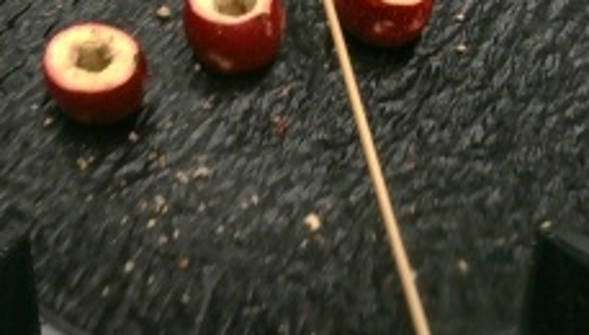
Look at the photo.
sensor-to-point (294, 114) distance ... 7.0 in.
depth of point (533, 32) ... 7.6 in.
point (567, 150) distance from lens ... 6.6 in.
